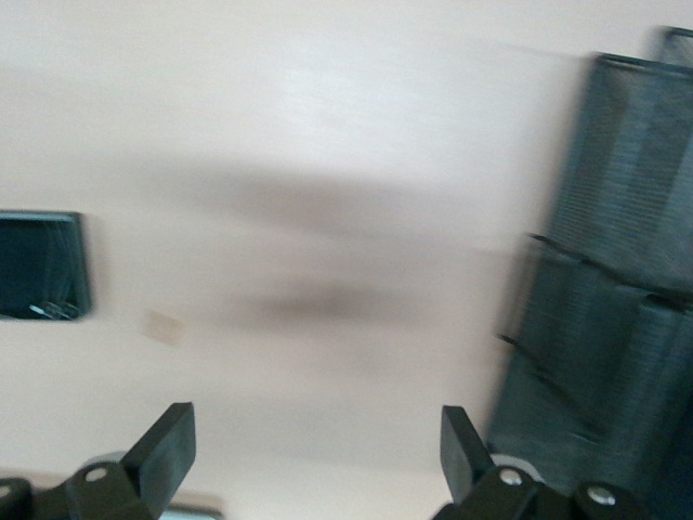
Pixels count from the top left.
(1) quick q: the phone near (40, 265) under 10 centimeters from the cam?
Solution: No.
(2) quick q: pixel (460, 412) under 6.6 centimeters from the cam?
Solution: No.
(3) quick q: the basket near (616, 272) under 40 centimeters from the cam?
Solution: Yes.
